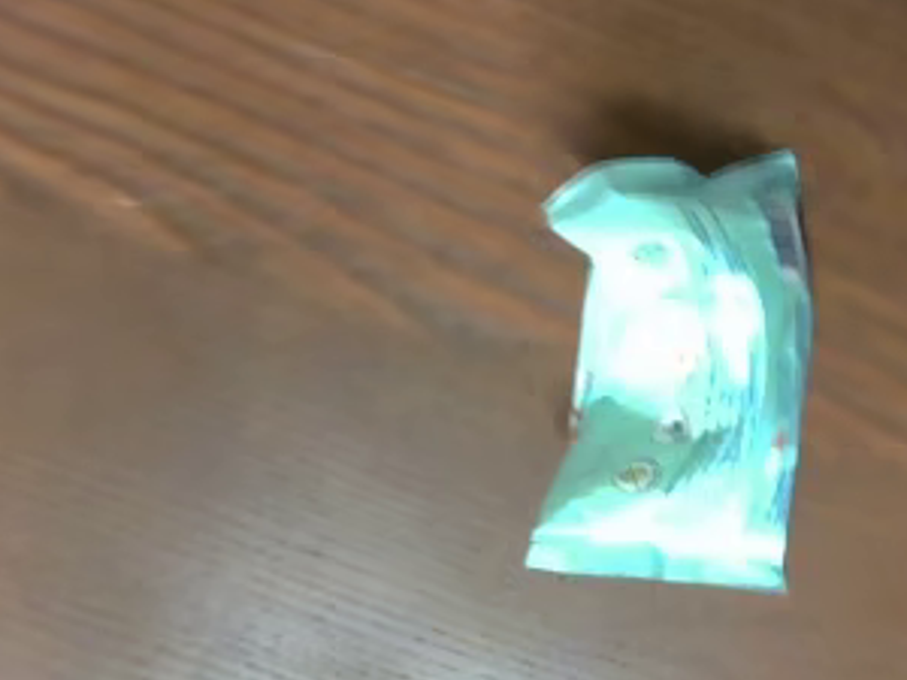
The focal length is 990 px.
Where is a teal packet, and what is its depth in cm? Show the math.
Location: (666, 509)
Edges: (662, 579), (683, 165)
Apparent size = √((683 - 662)² + (579 - 165)²) = 415 px
True size ≈ 11.4 cm
Depth = focal length × true size / apparent size = 990 × 11.4 / 415 = 27.2 cm
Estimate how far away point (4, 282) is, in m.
0.30
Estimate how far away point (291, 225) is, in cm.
29.5
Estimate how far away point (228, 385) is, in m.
0.30
